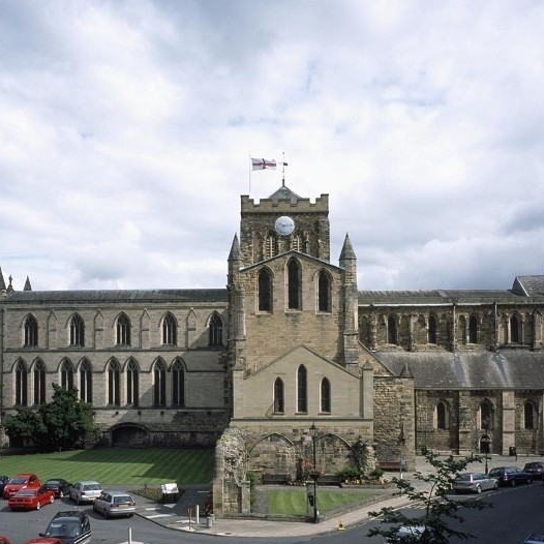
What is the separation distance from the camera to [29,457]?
57561mm

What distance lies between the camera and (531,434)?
184 ft

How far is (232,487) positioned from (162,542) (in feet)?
19.2

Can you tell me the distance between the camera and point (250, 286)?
4802 cm

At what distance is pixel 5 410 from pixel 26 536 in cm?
4168

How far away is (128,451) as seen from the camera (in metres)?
62.7

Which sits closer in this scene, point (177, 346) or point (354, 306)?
point (354, 306)

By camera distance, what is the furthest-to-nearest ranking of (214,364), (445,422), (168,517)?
(214,364), (445,422), (168,517)

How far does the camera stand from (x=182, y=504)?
36114 mm

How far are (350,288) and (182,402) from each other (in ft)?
92.3

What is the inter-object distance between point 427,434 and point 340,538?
29.3m

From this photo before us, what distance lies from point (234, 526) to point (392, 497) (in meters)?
10.5

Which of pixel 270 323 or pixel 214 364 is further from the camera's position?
pixel 214 364

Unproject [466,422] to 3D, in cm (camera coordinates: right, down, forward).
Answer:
(1557, 1202, 5488)

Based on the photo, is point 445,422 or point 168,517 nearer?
point 168,517

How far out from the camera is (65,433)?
60662 mm

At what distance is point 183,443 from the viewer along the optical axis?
66.8 meters

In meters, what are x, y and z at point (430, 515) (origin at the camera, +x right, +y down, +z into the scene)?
(3.47, 5.32, 15.05)

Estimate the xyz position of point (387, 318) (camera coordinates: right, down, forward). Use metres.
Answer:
(10.28, 4.11, 61.18)

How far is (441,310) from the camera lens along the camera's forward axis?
61.0 metres

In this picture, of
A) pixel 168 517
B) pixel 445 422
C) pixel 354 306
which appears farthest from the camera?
pixel 445 422

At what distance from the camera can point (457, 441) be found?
55153 millimetres

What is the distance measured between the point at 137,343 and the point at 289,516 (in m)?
39.9
